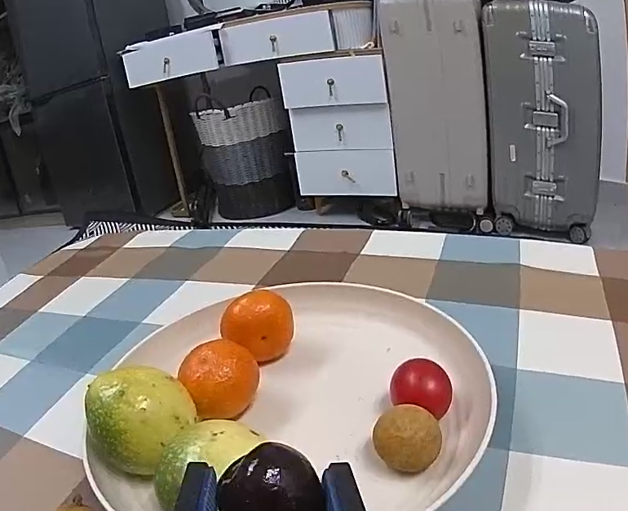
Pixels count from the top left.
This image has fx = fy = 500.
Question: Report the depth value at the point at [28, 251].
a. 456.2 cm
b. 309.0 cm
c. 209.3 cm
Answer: c.

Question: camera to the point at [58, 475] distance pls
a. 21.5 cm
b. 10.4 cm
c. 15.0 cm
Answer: a.

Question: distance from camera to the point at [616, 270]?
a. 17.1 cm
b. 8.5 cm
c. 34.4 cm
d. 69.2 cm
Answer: c.

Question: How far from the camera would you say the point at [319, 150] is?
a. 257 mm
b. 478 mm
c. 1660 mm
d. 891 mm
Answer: c.

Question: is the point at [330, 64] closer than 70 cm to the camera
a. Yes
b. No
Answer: b.

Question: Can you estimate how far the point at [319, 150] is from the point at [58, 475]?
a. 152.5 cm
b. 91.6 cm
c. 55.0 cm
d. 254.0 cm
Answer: a.

